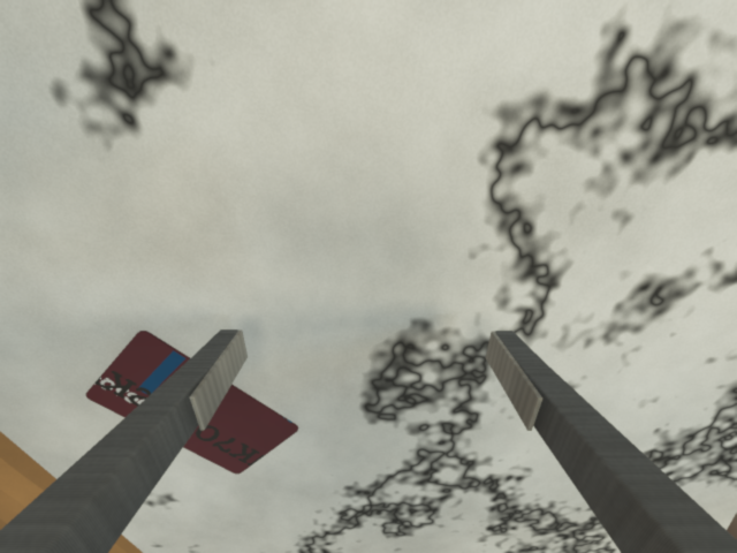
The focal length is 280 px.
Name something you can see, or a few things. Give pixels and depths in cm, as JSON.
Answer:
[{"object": "card", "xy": [230, 426], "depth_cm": 14.0}]

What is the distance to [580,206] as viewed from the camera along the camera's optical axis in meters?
0.099

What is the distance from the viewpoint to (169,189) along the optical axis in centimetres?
9.3

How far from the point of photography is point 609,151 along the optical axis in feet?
0.299

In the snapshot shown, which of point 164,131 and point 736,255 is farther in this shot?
point 736,255

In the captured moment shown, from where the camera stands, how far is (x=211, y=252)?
10.3cm

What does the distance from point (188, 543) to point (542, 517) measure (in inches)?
9.32

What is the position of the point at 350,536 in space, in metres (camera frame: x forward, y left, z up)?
(0.188, 0.012, -0.175)

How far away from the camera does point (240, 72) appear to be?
0.080 m

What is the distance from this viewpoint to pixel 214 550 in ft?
0.630

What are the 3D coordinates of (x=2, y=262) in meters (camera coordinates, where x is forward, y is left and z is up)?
(0.103, 0.135, 0.005)

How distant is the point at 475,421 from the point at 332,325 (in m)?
0.092

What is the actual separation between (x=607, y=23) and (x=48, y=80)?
15.9cm

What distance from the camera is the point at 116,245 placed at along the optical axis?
10.1cm

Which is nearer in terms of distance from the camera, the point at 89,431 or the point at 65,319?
the point at 65,319

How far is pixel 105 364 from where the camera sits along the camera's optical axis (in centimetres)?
12.3

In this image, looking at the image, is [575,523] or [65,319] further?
[575,523]
